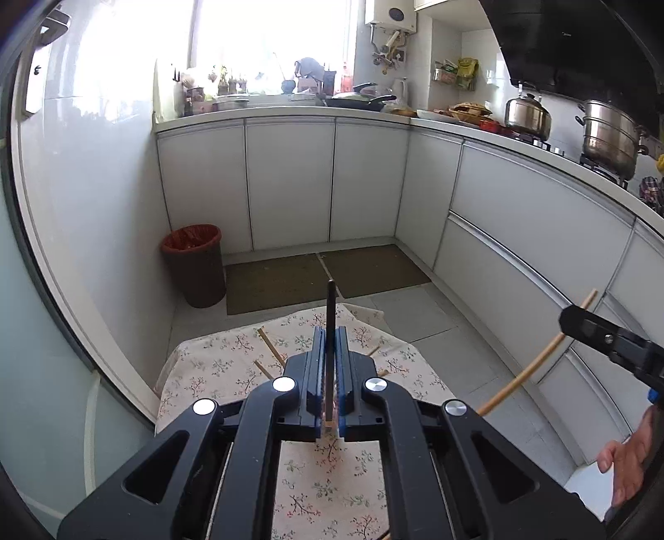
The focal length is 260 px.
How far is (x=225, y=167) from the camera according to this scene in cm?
97.5

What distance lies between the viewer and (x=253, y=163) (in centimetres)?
101.1

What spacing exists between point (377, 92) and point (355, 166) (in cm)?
69.5

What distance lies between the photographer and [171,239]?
0.936 metres

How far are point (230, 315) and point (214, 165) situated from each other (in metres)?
0.646

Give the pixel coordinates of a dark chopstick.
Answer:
(330,316)

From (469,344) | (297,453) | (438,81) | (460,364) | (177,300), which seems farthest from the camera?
(438,81)

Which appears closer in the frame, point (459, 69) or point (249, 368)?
point (249, 368)

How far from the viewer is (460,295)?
40.04 inches

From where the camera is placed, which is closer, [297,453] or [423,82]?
[297,453]

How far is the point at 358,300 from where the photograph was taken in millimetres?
1129

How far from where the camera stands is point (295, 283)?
1.197 m

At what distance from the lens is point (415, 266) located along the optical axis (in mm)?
1374

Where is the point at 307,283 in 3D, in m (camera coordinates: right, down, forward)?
(-0.115, 0.053, 1.202)

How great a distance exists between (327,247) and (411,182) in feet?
1.892

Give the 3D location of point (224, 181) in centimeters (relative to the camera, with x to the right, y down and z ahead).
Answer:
(-47.6, -39.8, 101.0)

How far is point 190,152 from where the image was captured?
34.69 inches

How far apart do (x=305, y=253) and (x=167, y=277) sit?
737 millimetres
